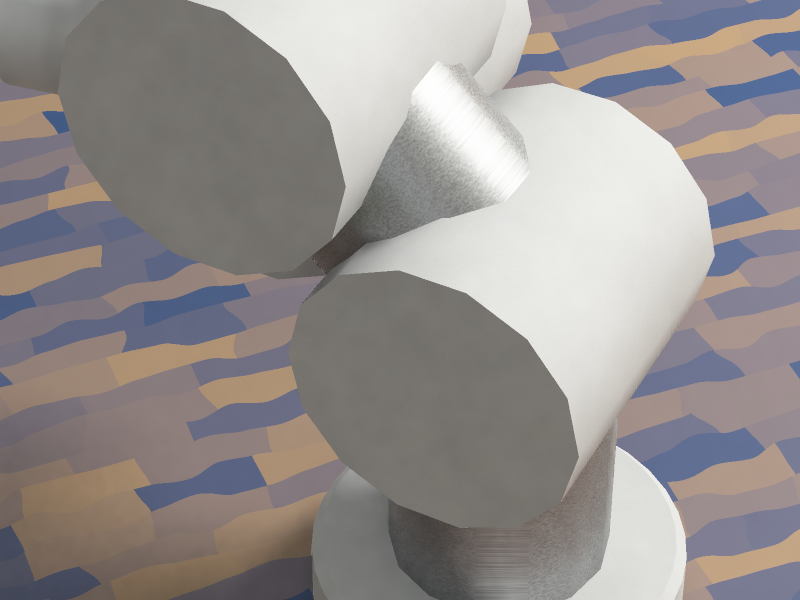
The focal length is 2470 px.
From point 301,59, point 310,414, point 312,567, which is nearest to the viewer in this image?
point 301,59

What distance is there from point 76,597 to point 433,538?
158mm

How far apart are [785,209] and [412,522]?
328 millimetres

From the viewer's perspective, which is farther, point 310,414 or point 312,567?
point 312,567

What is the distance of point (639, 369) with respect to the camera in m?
0.849

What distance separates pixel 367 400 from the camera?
0.845 meters

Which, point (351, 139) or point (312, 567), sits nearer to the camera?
point (351, 139)

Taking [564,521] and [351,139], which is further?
[564,521]

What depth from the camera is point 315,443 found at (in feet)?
3.395

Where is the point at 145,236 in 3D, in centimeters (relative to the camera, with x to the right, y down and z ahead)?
(-11.7, -2.9, 114.1)

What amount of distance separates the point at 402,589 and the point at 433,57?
8.34 inches

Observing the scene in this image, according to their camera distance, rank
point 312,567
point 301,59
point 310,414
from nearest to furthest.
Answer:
point 301,59 < point 310,414 < point 312,567

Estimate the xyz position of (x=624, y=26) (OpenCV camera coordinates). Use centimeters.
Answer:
(11.6, -14.1, 127.2)

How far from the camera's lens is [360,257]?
820mm

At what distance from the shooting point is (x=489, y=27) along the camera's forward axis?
863 millimetres

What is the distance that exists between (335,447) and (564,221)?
0.117m

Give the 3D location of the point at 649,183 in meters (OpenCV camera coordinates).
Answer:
(0.087, -0.040, 0.857)

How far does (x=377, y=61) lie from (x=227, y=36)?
53mm

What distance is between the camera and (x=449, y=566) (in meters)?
0.905

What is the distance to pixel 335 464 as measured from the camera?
3.363 feet

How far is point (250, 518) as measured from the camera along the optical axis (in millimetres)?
1001

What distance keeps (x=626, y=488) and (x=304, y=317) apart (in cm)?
18.9

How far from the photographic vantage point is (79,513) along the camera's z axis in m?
1.004
